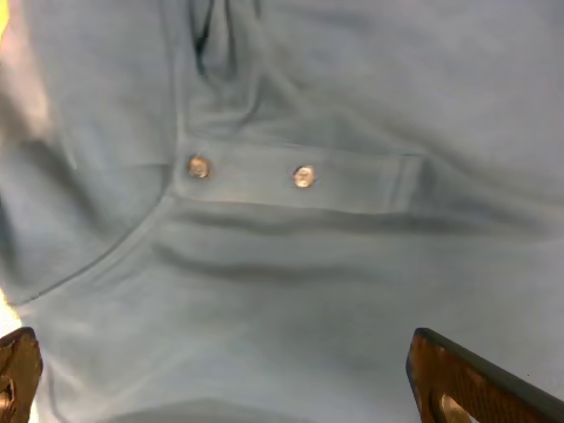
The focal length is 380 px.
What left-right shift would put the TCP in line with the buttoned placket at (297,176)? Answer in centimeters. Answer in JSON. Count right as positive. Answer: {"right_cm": 4.1}
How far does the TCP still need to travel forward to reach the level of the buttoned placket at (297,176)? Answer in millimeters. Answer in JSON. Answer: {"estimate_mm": 139}
